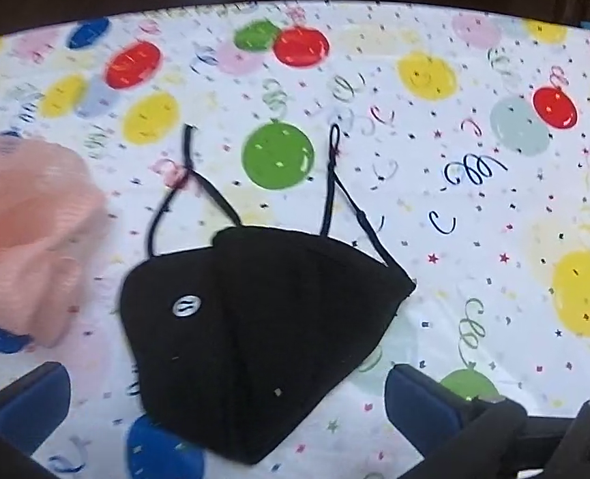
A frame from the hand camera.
From the viewpoint of this photo, point (71, 191) is 24.4cm away.
The distance separating point (123, 55) and point (113, 223) is roughly 16.3cm.
Point (113, 223) appears at a camera distance of 29.0cm.
Comparing how far point (123, 55) and point (264, 414) are from the camera, the farther is point (123, 55).
